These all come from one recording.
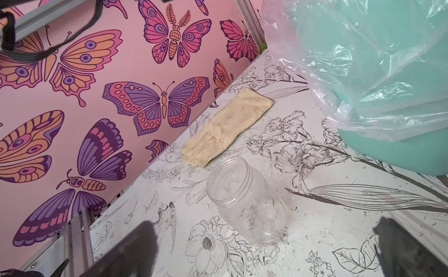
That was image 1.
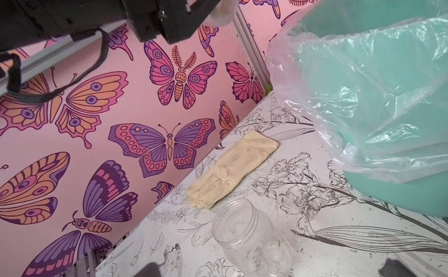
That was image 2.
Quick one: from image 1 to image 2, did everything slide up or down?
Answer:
down
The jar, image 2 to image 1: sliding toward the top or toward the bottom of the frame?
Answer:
toward the top
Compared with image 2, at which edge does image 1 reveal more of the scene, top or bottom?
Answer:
bottom
